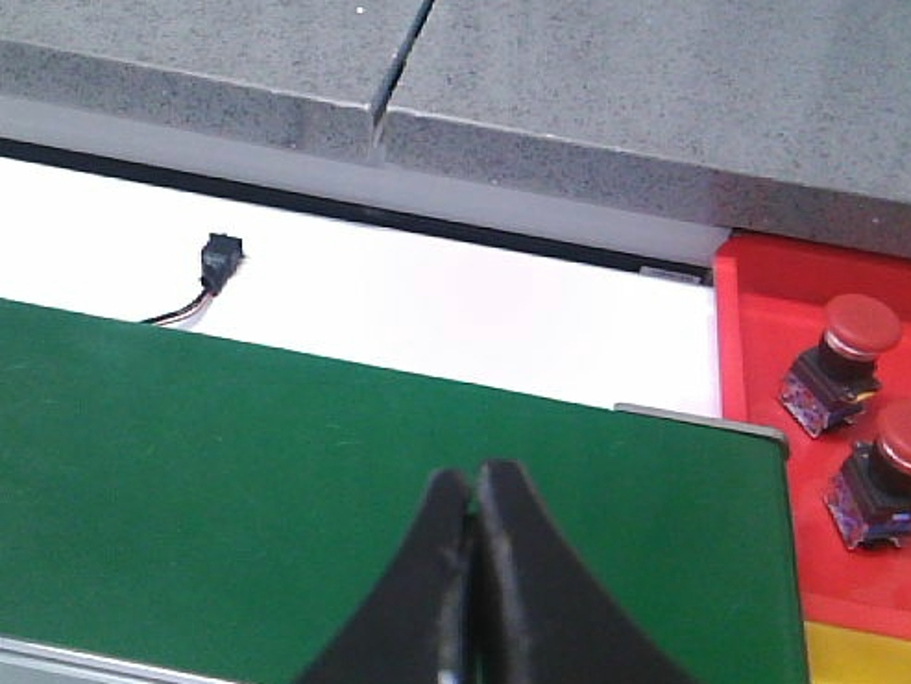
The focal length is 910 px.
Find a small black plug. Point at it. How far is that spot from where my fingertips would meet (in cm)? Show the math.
Where the fingertips would meet: pixel (490, 539), depth ≈ 11.7 cm
Small black plug: pixel (224, 250), depth ≈ 54.8 cm
Ahead = object depth - fingertip depth = 54.8 - 11.7 = 43.1 cm
Right of the fingertips ≈ -14.9 cm
Down from the fingertips ≈ -5.5 cm
Total distance = √(ahead² + right² + down²) = √(43.1² + (-14.9)² + (-5.5)²) = 45.9 cm
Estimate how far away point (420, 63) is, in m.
0.56
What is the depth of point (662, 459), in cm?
39.3
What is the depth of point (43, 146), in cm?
62.5
